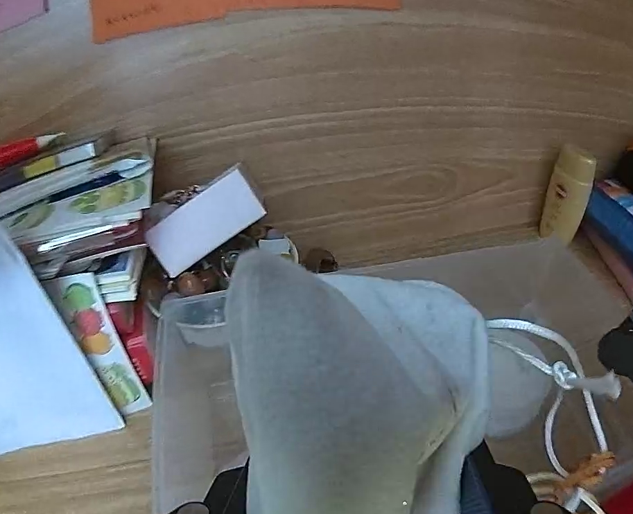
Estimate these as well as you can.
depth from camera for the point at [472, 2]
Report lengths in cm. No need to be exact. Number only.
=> 27
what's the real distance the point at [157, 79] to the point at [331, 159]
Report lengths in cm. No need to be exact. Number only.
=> 14
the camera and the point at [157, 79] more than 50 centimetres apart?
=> no
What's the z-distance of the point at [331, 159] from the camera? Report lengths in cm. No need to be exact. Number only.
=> 32
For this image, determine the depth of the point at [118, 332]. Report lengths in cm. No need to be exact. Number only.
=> 23
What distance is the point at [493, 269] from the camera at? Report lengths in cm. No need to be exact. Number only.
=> 26
